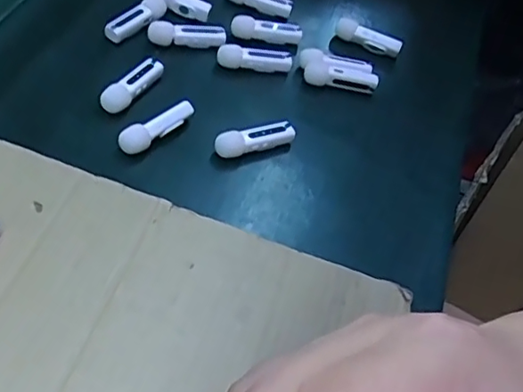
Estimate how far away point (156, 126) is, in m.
0.414
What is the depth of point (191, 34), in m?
0.483
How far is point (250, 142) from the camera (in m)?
0.429
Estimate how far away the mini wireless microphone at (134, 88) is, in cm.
44.5
